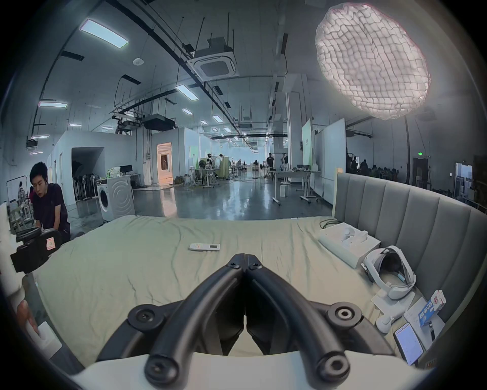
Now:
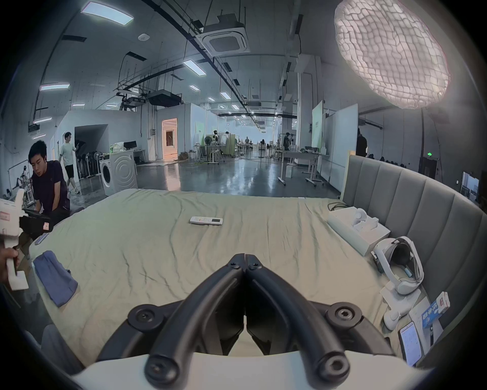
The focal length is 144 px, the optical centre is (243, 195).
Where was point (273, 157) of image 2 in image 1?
[267, 177]
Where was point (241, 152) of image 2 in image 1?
[235, 174]
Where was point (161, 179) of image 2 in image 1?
[157, 204]
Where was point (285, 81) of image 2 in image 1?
[274, 101]
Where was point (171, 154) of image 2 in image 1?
[166, 178]
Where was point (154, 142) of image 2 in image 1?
[149, 166]
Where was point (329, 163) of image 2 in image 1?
[321, 178]
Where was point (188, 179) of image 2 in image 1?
[184, 203]
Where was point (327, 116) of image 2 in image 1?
[316, 133]
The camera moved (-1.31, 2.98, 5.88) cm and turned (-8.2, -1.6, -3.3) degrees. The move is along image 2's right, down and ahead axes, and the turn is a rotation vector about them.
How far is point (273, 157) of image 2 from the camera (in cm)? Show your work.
In image 1: (267, 177)
Lens distortion: small
Without the rotation = (267, 177) rotated by (8.2, 1.6, 3.3) degrees = (274, 157)
Disparity in x = 274 - 273 = 1 px, too small to triangulate
Depth by eye ≈ 653.7 cm
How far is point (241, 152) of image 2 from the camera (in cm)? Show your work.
In image 1: (235, 174)
Lens distortion: small
Without the rotation = (235, 174) rotated by (8.2, 1.6, 3.3) degrees = (241, 152)
Disparity in x = 241 - 241 = 0 px, too small to triangulate
Depth by eye ≈ 670.1 cm
